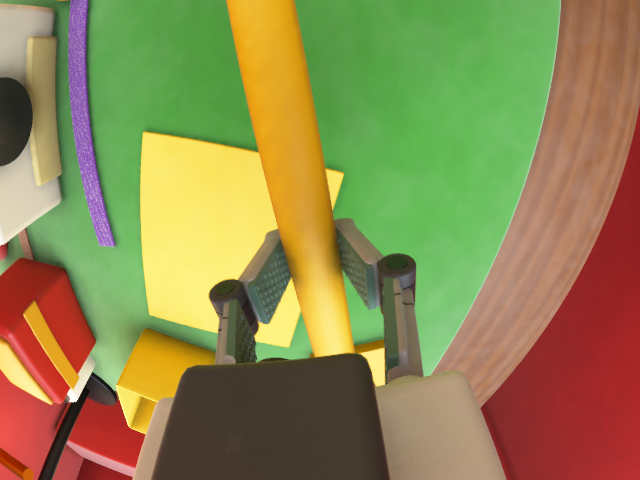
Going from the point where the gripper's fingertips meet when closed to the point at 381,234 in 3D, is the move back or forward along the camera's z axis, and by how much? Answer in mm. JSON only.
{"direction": "forward", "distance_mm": 172}

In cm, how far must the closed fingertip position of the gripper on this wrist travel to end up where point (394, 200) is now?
18.1

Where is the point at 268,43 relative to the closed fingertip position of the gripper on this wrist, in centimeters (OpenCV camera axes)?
(-1.5, -7.9, -6.7)

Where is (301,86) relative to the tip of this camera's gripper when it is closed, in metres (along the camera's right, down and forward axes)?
(-0.003, -0.066, -0.054)

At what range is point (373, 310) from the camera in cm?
38.9

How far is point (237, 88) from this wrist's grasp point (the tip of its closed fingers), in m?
0.191

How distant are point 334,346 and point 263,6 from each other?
0.580 ft

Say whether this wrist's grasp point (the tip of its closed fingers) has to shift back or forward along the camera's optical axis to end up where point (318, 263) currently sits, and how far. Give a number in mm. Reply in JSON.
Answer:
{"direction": "back", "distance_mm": 19}

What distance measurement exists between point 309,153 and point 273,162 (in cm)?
1.5

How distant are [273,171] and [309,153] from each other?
0.017 meters

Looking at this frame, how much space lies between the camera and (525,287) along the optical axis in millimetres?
415

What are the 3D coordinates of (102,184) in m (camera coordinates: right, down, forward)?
(-0.265, -0.068, 0.284)

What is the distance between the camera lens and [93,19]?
186mm

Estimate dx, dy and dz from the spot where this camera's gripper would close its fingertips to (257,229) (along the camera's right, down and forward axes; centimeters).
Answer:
(-6.5, -1.8, 15.9)

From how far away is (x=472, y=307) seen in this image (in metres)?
0.428

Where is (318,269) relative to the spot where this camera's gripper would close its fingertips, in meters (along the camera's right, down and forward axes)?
(0.003, 0.008, -0.017)

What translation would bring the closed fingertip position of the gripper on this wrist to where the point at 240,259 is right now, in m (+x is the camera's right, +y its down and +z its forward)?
(-0.090, 0.017, 0.177)

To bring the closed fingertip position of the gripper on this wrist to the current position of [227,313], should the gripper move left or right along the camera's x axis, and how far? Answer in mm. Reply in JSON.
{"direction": "left", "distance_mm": 32}

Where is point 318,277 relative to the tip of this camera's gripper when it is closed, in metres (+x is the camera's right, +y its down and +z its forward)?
(0.003, 0.012, -0.015)

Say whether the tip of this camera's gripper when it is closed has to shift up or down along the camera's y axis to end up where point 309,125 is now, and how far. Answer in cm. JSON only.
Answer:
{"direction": "up", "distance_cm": 5.2}
